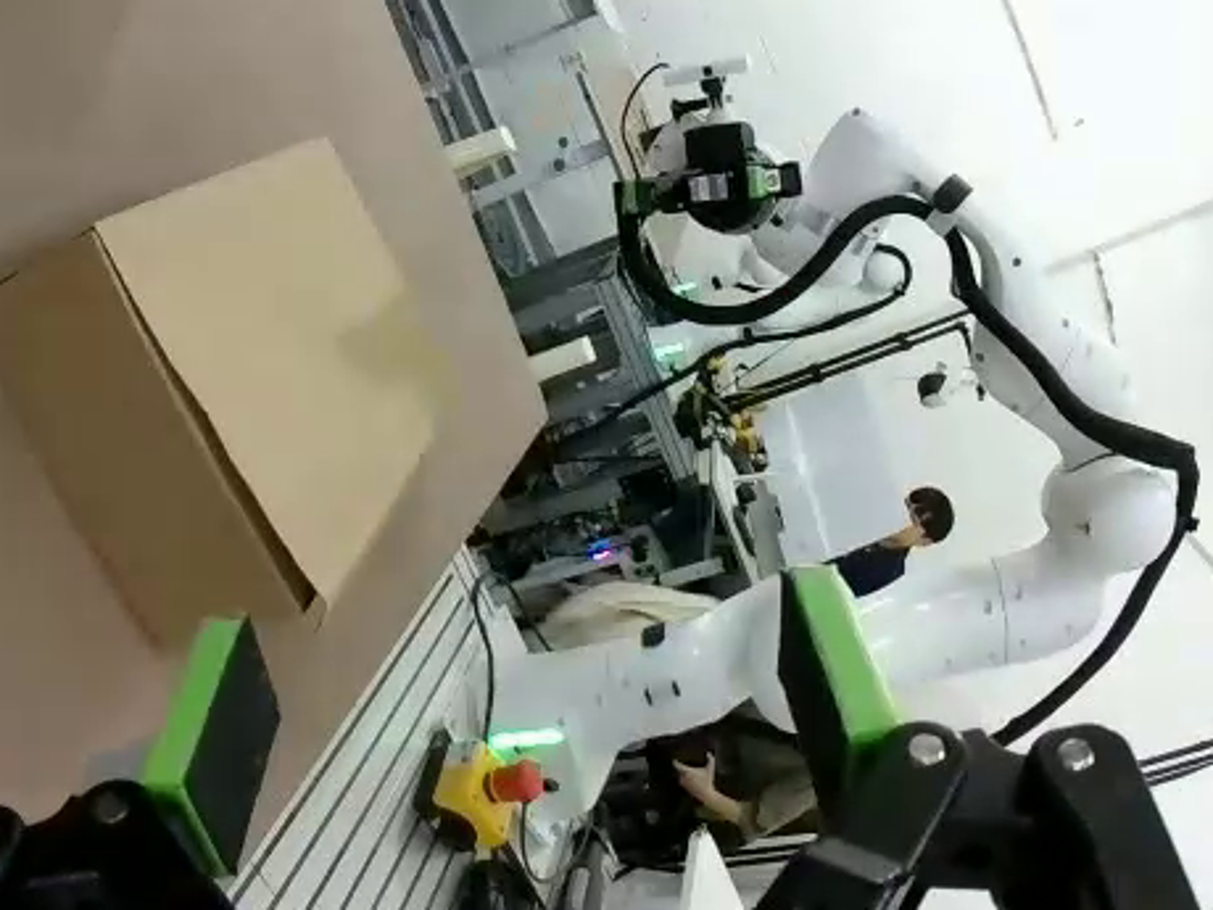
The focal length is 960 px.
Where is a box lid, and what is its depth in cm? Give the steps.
Position in the image: (259, 275)
Opposite edges: (207, 179), (388, 510)
Span in the image = √((388 - 207)² + (510 - 179)²) = 377 px
Physical span ≈ 18.8 cm
Depth = focal length · physical span / span in the image = 960 · 18.8 / 377 = 47.9 cm
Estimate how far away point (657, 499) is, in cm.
271.1
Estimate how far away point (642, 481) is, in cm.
272.4
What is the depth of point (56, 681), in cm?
34.7
